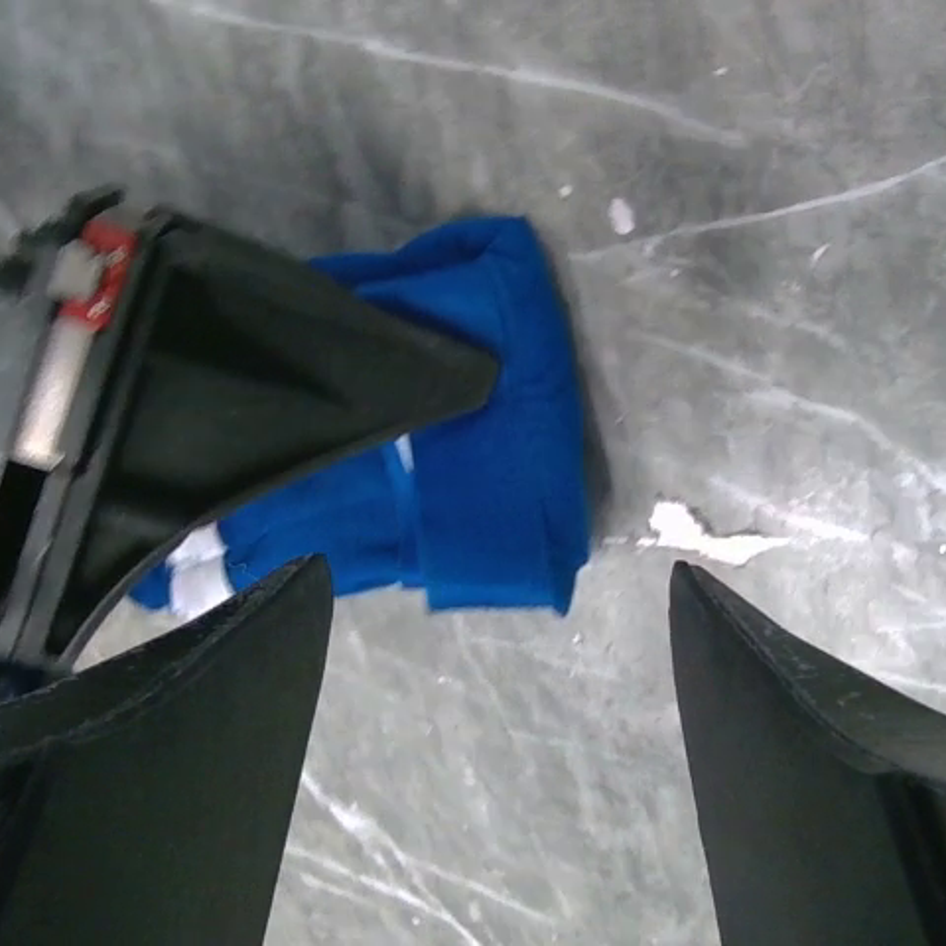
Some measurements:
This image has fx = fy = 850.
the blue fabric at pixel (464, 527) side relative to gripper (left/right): left
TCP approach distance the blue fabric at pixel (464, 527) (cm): 4.0
